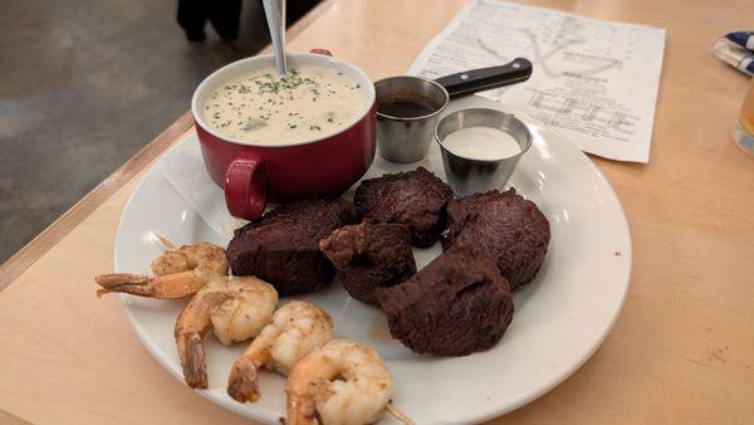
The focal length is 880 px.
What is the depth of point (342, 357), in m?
0.43
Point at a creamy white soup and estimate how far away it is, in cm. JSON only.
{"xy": [284, 104], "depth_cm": 56.7}
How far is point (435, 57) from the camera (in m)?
0.77
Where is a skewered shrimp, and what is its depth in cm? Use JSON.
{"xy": [171, 272], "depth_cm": 48.9}
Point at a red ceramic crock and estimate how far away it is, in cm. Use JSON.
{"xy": [285, 157], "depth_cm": 51.1}
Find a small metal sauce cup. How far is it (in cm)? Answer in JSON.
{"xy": [475, 167], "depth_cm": 55.8}
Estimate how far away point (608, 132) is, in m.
0.66
